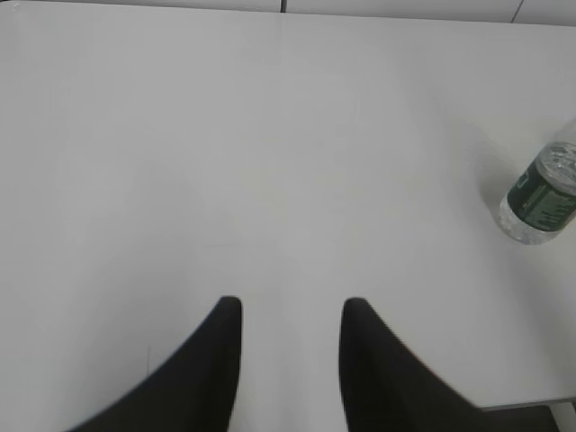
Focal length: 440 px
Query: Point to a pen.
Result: I can't spot any pen.
Query: what's the real distance the spot at [526, 77] to the spot at [10, 104]
(in millimeters) Answer in a sentence.
Result: As the crow flies, the spot at [526, 77] to the spot at [10, 104] is 656 millimetres.
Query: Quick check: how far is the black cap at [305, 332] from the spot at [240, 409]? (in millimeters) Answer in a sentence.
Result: I can't see the black cap here.
Query: Estimate how far from the lens the bottle is. (in millimeters) Answer in a sentence.
Result: The distance between the camera and the bottle comes out to 393 millimetres.
Query: Camera-to-spot at [405, 206] range? (in millimeters) Answer in a sentence.
Result: From the lens, the spot at [405, 206] is about 451 millimetres away.
